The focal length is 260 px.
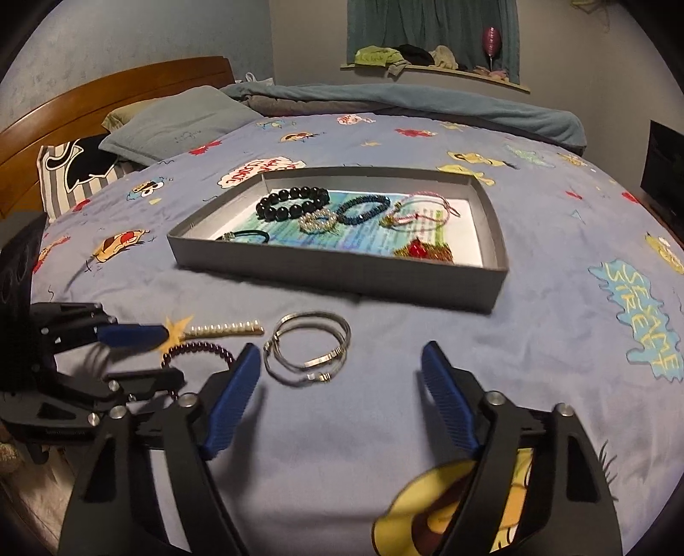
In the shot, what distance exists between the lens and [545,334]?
133 millimetres

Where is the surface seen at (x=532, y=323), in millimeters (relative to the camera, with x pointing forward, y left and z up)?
(140, -130, -29)

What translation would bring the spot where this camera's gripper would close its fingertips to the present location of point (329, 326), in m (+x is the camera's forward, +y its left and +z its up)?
(0.032, 0.007, 0.008)

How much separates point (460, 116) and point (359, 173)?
91.9cm

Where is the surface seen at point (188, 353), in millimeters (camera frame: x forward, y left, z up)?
(157, 105, -51)

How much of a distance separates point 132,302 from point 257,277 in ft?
0.449

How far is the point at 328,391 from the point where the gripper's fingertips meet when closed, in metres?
0.021

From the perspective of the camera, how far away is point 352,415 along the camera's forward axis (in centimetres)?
11.3

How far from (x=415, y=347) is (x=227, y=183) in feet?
1.396

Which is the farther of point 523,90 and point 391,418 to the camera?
point 523,90

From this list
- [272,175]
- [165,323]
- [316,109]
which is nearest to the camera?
[165,323]

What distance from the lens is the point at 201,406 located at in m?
0.070

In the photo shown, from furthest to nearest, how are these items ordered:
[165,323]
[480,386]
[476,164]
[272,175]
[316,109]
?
[316,109], [476,164], [272,175], [165,323], [480,386]

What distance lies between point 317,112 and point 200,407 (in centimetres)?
124.5

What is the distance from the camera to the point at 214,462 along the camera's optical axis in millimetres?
101

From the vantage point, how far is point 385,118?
36.00 inches

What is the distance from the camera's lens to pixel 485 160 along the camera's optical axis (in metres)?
0.451

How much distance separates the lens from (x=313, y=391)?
127 mm

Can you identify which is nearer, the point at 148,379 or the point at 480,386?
the point at 480,386

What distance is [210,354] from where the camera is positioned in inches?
6.11

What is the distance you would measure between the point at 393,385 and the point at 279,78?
2.737 metres

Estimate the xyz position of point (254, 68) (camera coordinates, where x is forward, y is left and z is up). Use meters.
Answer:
(1.597, 0.710, 1.786)

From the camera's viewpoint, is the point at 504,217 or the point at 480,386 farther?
the point at 504,217

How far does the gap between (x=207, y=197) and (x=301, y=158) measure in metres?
0.207

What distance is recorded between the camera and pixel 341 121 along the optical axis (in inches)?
31.92

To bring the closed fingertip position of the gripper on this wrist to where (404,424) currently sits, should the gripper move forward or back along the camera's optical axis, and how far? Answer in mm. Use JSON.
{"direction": "back", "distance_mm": 23}

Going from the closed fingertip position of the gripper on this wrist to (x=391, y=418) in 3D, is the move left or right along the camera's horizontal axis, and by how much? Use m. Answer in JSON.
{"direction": "right", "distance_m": 0.024}
